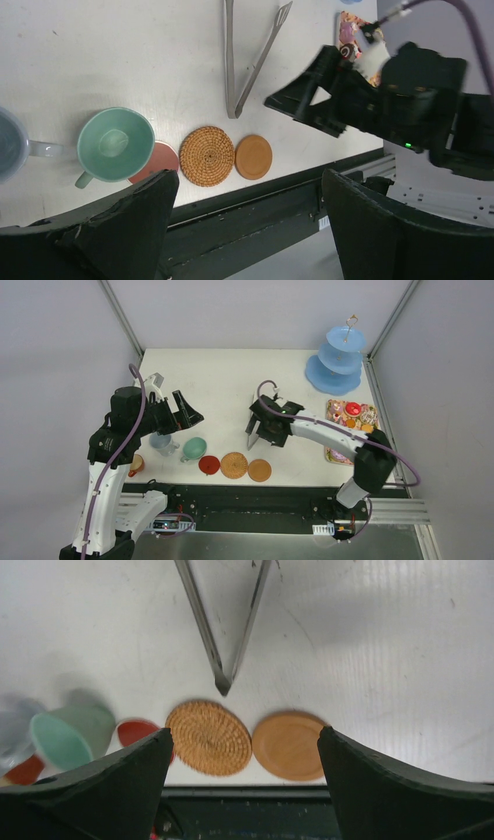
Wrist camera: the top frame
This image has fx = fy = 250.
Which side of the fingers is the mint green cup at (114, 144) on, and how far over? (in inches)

Left 7.7in.

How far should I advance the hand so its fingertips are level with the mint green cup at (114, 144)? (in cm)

15.0cm.

